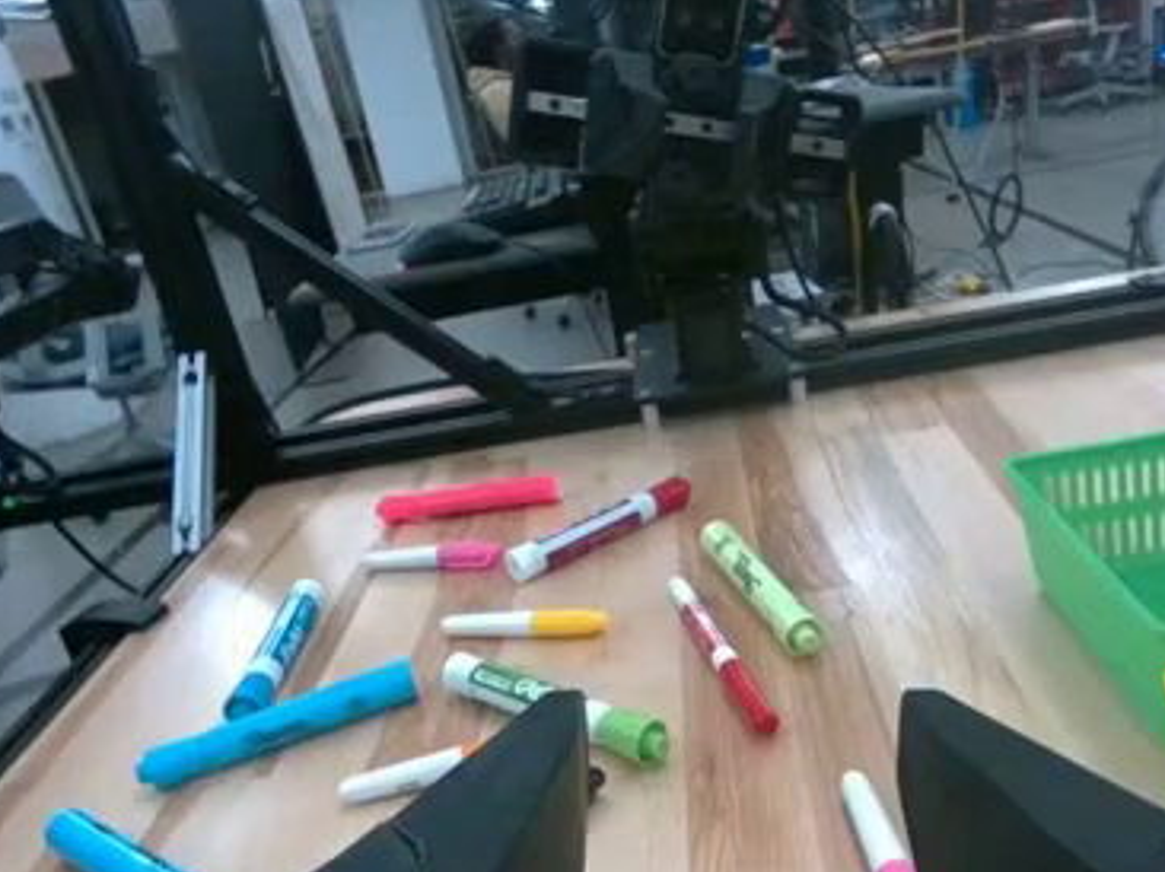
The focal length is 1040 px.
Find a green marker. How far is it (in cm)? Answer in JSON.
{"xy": [800, 631], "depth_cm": 44.2}
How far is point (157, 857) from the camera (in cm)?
37.8
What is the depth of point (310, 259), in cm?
70.9
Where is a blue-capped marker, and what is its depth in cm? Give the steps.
Location: (380, 689)
Edge pixels: (137, 776), (413, 678)
Apparent size = sqrt((413 - 137)^2 + (776 - 678)^2) = 293 px
Physical size ≈ 12.0 cm
Depth = focal length * physical size / apparent size = 1040 * 12.0 / 293 = 42.6 cm
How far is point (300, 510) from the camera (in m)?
0.721
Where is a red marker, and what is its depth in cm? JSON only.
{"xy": [698, 625], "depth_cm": 46.5}
